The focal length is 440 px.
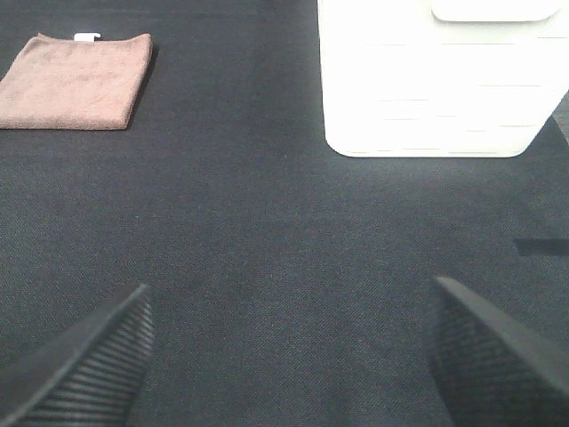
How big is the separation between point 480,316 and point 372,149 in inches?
15.24

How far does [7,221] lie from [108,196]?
3.64 inches

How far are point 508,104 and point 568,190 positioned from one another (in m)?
0.123

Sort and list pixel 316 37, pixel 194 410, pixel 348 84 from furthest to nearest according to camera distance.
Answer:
pixel 316 37
pixel 348 84
pixel 194 410

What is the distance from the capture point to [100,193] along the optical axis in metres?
0.451

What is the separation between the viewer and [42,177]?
464mm

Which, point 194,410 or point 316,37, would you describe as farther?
point 316,37

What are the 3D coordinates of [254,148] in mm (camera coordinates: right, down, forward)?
(-33, -56, 493)

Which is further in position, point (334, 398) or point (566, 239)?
point (566, 239)

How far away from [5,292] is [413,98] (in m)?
0.393

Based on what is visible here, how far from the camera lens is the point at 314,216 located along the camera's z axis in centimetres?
43.4

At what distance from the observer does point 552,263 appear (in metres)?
0.400

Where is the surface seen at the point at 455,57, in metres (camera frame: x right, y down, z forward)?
(0.139, -0.114, 0.364)

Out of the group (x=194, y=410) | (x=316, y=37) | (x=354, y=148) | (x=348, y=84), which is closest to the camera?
(x=194, y=410)

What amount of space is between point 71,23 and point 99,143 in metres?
0.264

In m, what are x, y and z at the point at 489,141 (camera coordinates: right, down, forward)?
(0.207, -0.057, 0.453)

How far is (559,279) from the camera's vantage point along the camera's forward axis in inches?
15.37

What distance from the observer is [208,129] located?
20.15 inches

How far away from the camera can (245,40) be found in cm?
62.6

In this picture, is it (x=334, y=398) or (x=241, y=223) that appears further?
(x=241, y=223)

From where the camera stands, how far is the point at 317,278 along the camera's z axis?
15.40 inches

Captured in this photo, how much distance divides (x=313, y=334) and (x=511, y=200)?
9.61 inches

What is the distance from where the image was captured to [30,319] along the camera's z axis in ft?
1.205
